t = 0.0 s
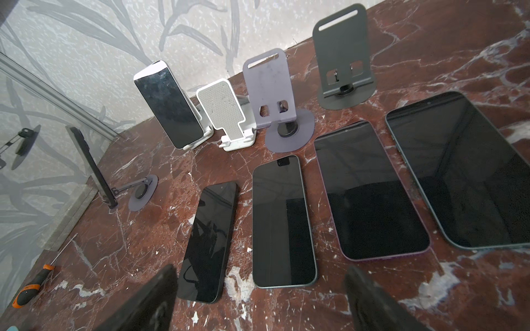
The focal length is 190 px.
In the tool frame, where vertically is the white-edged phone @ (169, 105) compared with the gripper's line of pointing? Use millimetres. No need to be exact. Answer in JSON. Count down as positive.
{"down_mm": -24}

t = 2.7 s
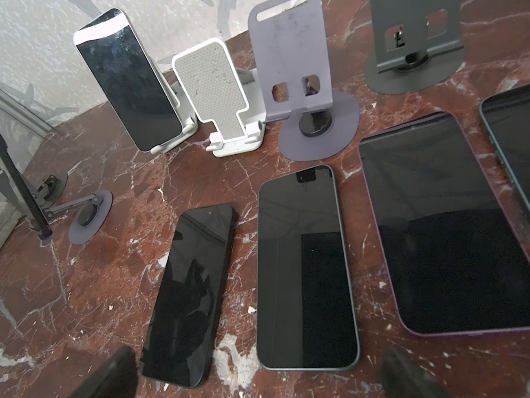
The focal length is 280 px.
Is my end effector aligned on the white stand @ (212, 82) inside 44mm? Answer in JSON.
{"estimate": false}

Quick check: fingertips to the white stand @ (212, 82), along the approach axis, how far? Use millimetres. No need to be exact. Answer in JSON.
{"estimate_mm": 238}

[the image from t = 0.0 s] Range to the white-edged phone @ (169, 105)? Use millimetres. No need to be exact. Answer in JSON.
{"estimate_mm": 359}

